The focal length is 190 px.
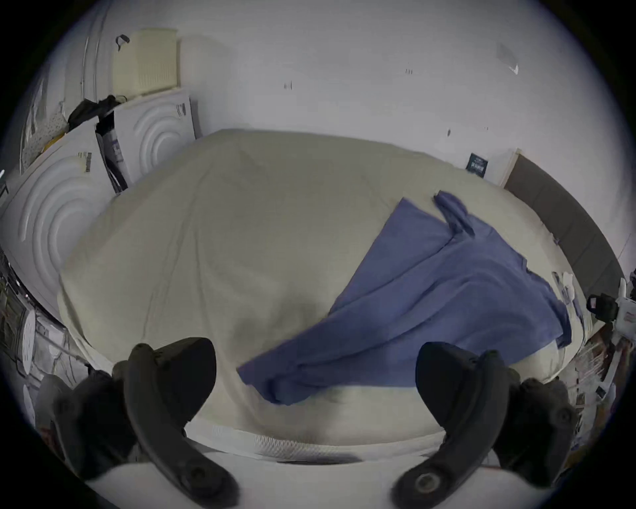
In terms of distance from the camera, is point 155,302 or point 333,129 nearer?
point 155,302

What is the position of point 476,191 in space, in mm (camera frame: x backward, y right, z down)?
(-594, 683, -277)

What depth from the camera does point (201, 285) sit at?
0.222 meters

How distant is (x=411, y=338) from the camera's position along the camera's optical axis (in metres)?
0.194

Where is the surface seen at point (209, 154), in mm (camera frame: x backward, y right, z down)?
(-564, -408, -378)

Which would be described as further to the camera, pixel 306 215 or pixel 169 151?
pixel 169 151

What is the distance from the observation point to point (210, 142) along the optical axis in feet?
2.250

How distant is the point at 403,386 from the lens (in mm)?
160

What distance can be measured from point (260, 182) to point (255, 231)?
17.4cm

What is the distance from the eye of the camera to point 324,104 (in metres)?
0.823

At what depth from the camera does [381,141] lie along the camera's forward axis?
0.936 meters

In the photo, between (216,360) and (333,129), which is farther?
(333,129)

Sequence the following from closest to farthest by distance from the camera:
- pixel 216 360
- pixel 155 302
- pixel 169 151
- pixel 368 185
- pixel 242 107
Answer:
1. pixel 216 360
2. pixel 155 302
3. pixel 368 185
4. pixel 169 151
5. pixel 242 107

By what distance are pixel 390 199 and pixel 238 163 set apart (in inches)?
17.44

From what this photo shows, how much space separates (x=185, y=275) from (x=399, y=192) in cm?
49.2

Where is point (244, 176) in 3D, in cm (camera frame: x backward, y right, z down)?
(-42.7, -18.6, -19.9)

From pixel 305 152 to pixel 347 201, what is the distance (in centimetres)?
32.9

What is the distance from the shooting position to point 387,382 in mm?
162

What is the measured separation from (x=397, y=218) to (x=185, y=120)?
1229 mm

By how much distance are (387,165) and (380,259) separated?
0.466 m

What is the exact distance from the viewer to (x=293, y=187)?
398 millimetres

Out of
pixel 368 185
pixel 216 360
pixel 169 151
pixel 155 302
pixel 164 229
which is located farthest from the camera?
pixel 169 151

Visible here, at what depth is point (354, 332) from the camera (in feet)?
0.646
